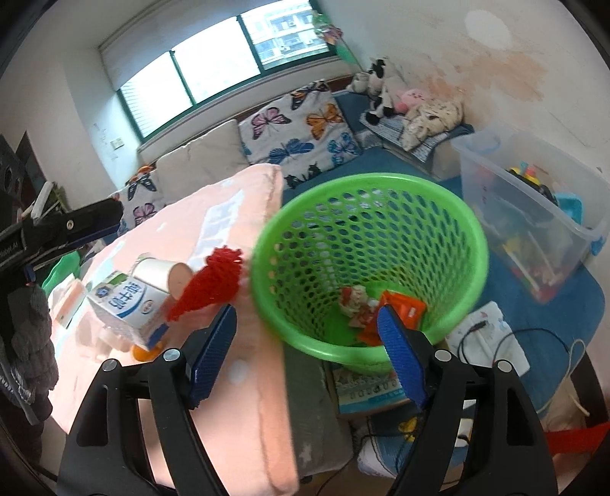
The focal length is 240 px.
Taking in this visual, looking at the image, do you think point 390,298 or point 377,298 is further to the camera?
point 377,298

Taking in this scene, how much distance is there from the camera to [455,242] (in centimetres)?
25.7

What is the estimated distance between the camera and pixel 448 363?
0.065 metres

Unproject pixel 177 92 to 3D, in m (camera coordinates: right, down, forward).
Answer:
(-1.203, -1.423, 1.597)

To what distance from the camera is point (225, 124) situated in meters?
1.099

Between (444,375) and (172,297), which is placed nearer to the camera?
(444,375)

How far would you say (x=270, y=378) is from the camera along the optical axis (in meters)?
0.173

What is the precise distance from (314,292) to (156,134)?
2.214 m

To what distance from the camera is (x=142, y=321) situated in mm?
189

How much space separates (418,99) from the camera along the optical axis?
816 millimetres

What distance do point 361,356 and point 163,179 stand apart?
1447 mm

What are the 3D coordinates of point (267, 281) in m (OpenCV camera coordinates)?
(-0.044, 0.040, 0.258)

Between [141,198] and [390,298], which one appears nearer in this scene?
[390,298]

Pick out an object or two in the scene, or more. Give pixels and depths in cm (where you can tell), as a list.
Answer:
- crumpled red-white wrapper (355, 301): 41.8 cm
- orange wrapper (404, 309): 36.7 cm
- milk carton (126, 305): 19.7 cm
- white cup (160, 275): 25.3 cm
- red net (210, 282)
- green mesh basket (381, 177)

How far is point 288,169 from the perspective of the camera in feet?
3.803

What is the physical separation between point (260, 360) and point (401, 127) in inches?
42.13

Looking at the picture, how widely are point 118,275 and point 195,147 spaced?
3.715 ft

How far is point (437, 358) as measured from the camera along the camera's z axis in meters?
0.070
